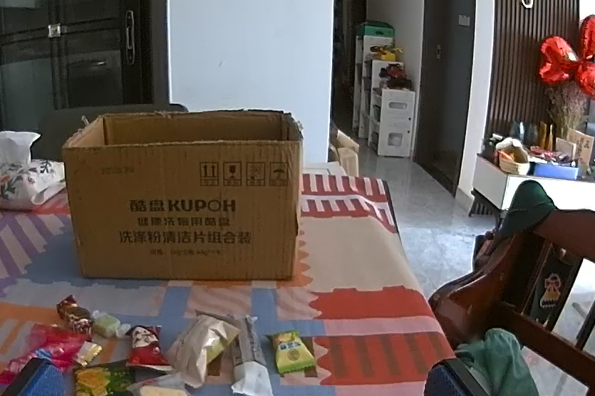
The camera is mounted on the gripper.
Q: Before I do anything, I need to know how wide the box @ <169, 194> is.
(a) 15.3 centimetres
(b) 10.3 centimetres
(c) 22.8 centimetres
A: c
Q: Give me the depth of the cloth @ <494, 357>.
(a) 46.7 centimetres
(b) 7.8 centimetres
(c) 25.7 centimetres
(d) 14.2 centimetres
A: a
Q: distance camera the box @ <169, 194>
(a) 22.4 centimetres
(b) 12.1 centimetres
(c) 76.2 centimetres
(d) 41.3 centimetres
A: d
